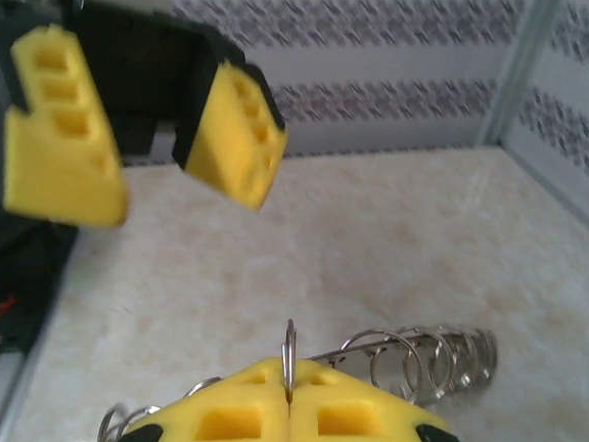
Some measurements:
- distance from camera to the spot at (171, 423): 6 cm
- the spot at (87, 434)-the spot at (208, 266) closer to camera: The spot at (87, 434)
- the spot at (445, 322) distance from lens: 44 cm
